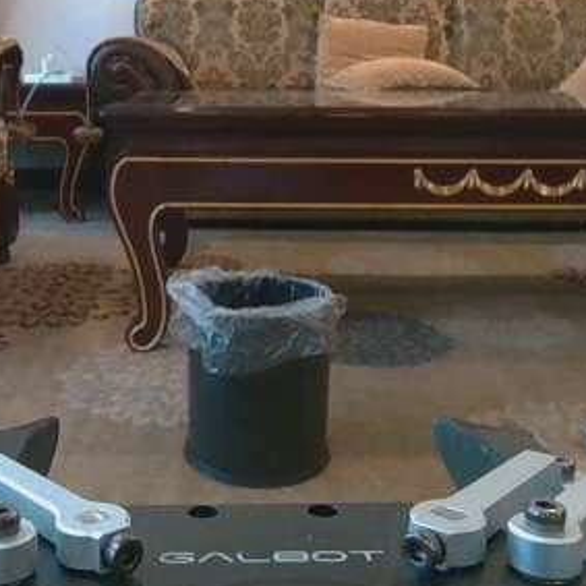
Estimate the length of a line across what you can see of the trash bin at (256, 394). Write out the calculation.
Real size ≈ 34.1 cm
Edges: (256, 272), (256, 485)
Size in the image = 485 − 272 = 213 px
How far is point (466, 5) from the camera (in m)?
3.34
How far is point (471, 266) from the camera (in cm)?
244.3
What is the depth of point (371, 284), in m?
2.24
